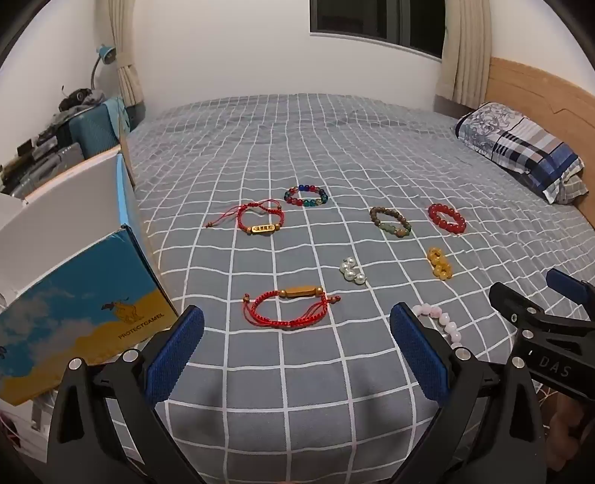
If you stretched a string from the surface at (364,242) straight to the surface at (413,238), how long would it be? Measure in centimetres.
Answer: 7.8 cm
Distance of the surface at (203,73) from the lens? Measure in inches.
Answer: 35.4 in
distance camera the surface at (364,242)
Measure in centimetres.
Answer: 28.3 cm
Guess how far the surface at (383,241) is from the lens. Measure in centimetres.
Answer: 28.8 cm
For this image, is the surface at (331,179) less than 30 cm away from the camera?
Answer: no
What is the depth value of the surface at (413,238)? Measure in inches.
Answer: 11.6 in
